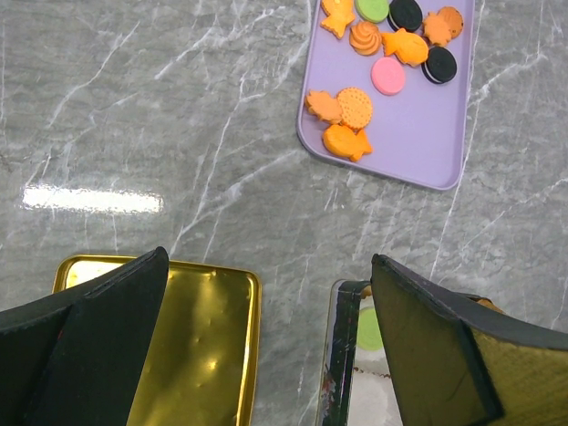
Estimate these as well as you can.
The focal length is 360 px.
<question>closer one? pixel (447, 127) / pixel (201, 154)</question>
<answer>pixel (201, 154)</answer>
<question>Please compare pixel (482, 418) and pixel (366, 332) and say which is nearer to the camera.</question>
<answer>pixel (482, 418)</answer>
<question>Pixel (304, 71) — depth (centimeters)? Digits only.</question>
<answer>39.6</answer>
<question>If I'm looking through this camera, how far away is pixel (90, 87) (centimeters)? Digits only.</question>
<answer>32.0</answer>
